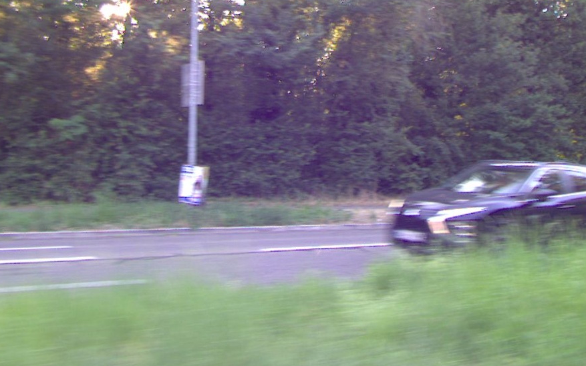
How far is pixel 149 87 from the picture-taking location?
1901cm

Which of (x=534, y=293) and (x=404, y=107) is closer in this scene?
(x=534, y=293)

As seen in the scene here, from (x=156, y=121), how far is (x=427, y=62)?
12.0 metres

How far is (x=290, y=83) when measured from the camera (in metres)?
21.4

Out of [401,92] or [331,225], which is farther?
[401,92]

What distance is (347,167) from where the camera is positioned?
77.3ft

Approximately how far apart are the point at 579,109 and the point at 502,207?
79.7ft

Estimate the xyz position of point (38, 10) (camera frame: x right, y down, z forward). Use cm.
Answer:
(-615, -401, 1553)

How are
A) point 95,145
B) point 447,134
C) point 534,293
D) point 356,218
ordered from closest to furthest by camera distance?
point 534,293 < point 356,218 < point 95,145 < point 447,134

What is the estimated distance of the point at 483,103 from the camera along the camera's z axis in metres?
25.4

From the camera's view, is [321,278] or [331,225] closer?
[321,278]

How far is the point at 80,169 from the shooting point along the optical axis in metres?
17.6

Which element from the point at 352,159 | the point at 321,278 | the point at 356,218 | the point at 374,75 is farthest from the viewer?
the point at 352,159

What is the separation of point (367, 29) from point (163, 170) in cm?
740

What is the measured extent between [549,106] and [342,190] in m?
9.71

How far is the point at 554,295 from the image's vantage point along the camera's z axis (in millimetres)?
5868

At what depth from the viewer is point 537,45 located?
28401 mm

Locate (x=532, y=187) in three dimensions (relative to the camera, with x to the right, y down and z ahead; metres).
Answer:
(3.70, 0.06, 10.39)

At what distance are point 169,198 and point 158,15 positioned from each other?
5.54 m

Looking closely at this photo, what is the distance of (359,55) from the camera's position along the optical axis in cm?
2061

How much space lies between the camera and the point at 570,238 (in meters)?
7.41

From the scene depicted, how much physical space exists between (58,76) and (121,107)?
2932mm

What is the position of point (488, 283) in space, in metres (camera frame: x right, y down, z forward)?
(1.68, 0.83, 5.77)
